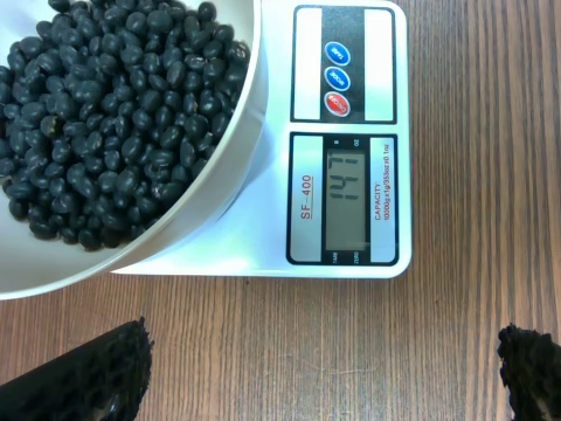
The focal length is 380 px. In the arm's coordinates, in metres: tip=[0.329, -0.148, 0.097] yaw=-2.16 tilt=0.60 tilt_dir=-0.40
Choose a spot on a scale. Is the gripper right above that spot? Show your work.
Scale: at (314, 222)
Going straight down, the gripper lands at: (360, 302)
Gap right in the picture ≈ -0.021 m
Gap up in the picture ≈ 0.041 m
Picture right, in the arm's axes = (cos(yaw), sin(yaw)) = (cos(-2.16), sin(-2.16)) = (-0.556, -0.831)
Picture up, in the arm's axes = (-sin(yaw), cos(yaw)) = (0.831, -0.556)
Move = gap right × picture right + gap up × picture up = -0.021 × (-0.556, -0.831) + 0.041 × (0.831, -0.556) = (0.046, -0.005) m
Target = tip + move = (0.329, -0.148) + (0.046, -0.005) = (0.375, -0.153) m
Distance to move = √(0.046² + (-0.005)²) = 0.046 m
Lined up (within 0.02 m)? 0.046 ≥ 0.02, so no
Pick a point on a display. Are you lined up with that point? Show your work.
Display: at (346, 161)
Going straight down, the gripper lands at: (360, 302)
Gap right in the picture ≈ -0.005 m
Gap up in the picture ≈ 0.072 m
Picture right, in the arm's axes = (cos(yaw), sin(yaw)) = (cos(-2.16), sin(-2.16)) = (-0.556, -0.831)
Picture up, in the arm's axes = (-sin(yaw), cos(yaw)) = (0.831, -0.556)
Move = gap right × picture right + gap up × picture up = -0.005 × (-0.556, -0.831) + 0.072 × (0.831, -0.556) = (0.063, -0.036) m
Target = tip + move = (0.329, -0.148) + (0.063, -0.036) = (0.392, -0.184) m
Distance to move = √(0.063² + (-0.036)²) = 0.073 m
Lined up (within 0.02 m)? 0.073 ≥ 0.02, so no
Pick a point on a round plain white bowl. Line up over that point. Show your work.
Round plain white bowl: at (15, 267)
Going straight down, the gripper lands at: (360, 302)
Gap right in the picture ≈ -0.127 m
Gap up in the picture ≈ 0.019 m
Picture right, in the arm's axes = (cos(yaw), sin(yaw)) = (cos(-2.16), sin(-2.16)) = (-0.556, -0.831)
Picture up, in the arm's axes = (-sin(yaw), cos(yaw)) = (0.831, -0.556)
Move = gap right × picture right + gap up × picture up = -0.127 × (-0.556, -0.831) + 0.019 × (0.831, -0.556) = (0.086, 0.095) m
Target = tip + move = (0.329, -0.148) + (0.086, 0.095) = (0.415, -0.053) m
Distance to move = √(0.086² + 0.095²) = 0.128 m
Lined up already (within 0.02 m)? 0.128 ≥ 0.02, so no
